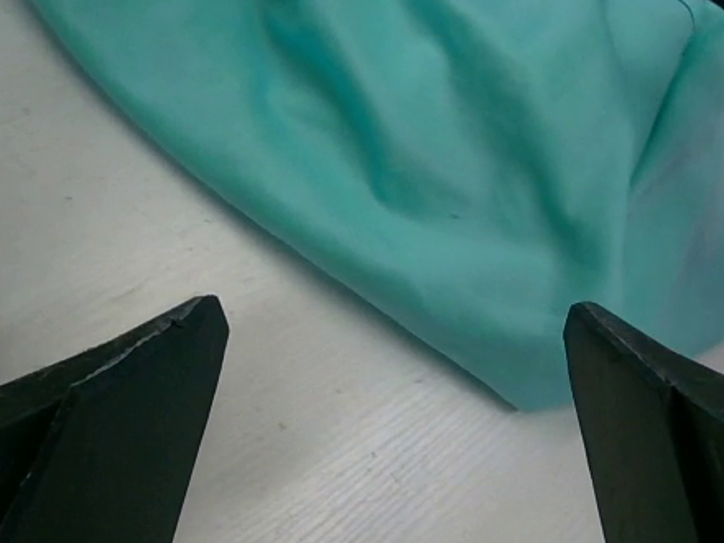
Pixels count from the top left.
How far from the spot at pixel (22, 191) is the spot at pixel (150, 127) in centimetres? Digits only. 5.3
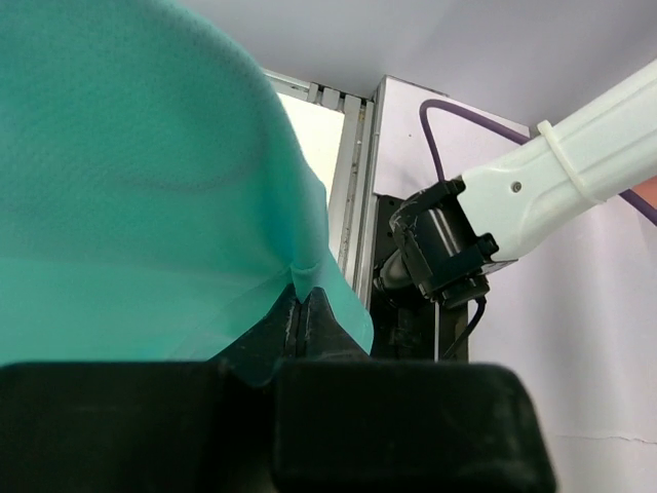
How far from the spot at pixel (200, 471) is the spot at pixel (629, 166) in centimetres? Digits only. 25.9
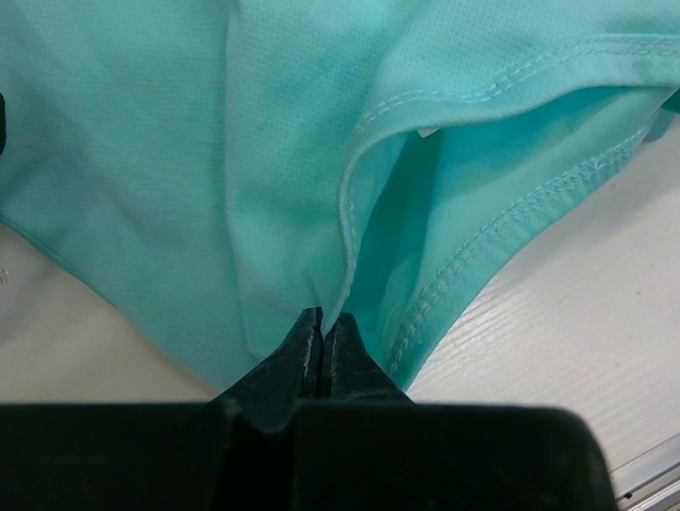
How far from the spot at pixel (560, 150) is the spot at pixel (296, 1) in centimetres? Digits only. 9.8
